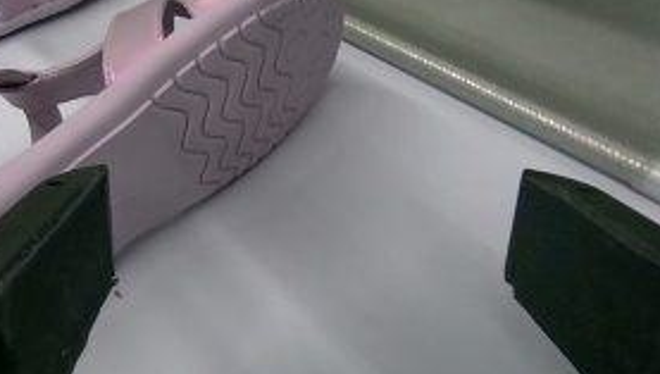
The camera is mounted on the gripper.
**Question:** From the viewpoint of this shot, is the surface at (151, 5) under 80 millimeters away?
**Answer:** No

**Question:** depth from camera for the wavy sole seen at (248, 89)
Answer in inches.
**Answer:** 5.9

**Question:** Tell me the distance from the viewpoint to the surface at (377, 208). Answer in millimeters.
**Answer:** 176

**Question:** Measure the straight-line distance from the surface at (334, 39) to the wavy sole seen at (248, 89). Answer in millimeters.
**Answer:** 46

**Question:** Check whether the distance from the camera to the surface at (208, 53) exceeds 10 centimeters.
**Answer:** Yes

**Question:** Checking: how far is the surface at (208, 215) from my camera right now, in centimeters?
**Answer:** 17.6

